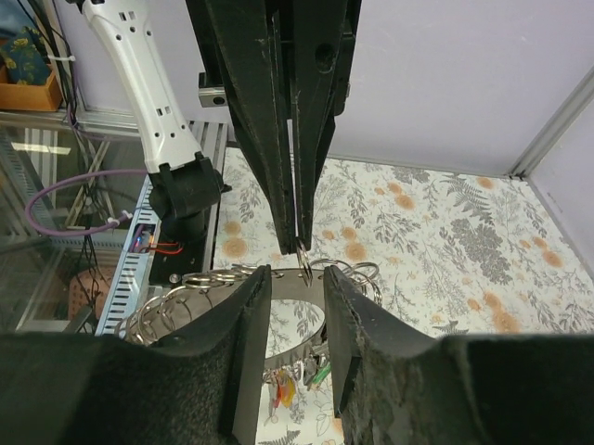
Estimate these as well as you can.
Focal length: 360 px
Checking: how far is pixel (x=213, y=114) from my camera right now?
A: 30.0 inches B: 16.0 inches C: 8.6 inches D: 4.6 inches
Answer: A
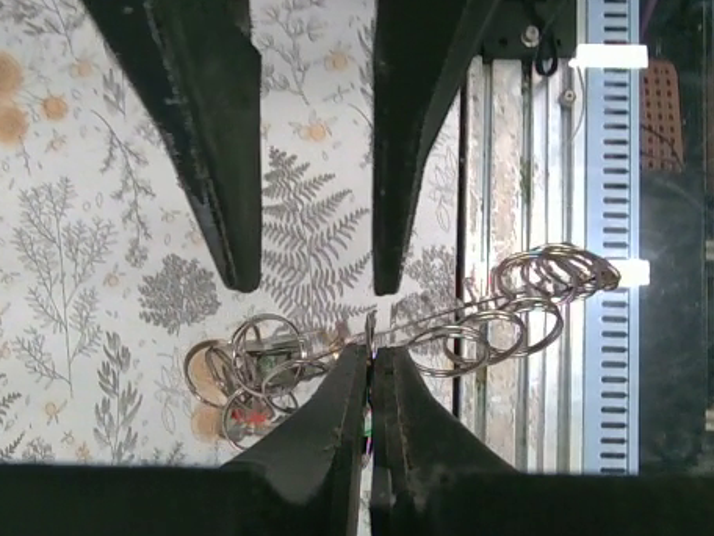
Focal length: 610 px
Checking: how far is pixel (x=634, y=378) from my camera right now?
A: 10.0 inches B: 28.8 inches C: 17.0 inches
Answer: C
